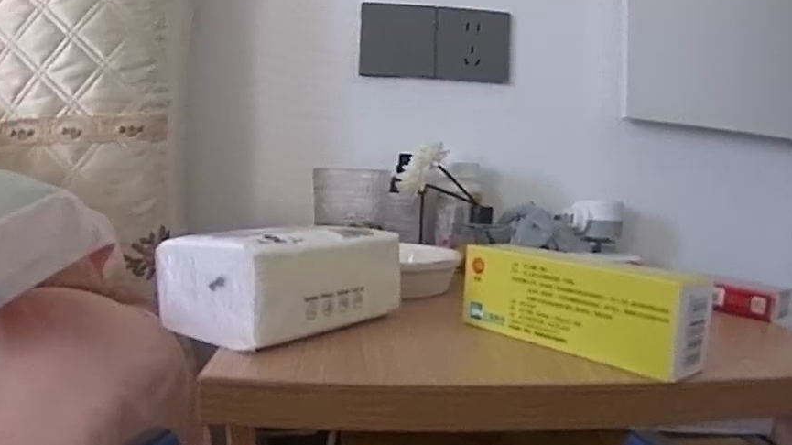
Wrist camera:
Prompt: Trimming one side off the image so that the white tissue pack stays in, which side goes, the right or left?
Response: right

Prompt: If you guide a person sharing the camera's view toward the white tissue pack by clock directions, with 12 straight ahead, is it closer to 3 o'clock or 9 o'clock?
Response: 9 o'clock

